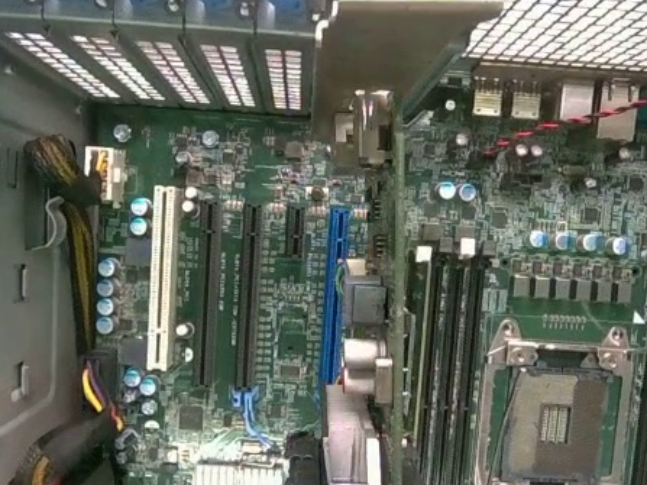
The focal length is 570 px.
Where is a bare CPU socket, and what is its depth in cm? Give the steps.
Position in the image: (559, 419)
Opposite edges: (483, 407), (628, 420)
Size in pixels = √((628 − 483)² + (420 − 407)²) = 146 px
True size ≈ 7.6 cm
Distance from the camera = focal length × true size ÷ size in pixels = 570 × 7.6 ÷ 146 = 29.7 cm
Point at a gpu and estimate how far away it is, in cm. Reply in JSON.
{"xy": [355, 411], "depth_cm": 14.1}
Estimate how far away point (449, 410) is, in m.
0.284
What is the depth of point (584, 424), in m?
0.287
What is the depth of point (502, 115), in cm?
26.3
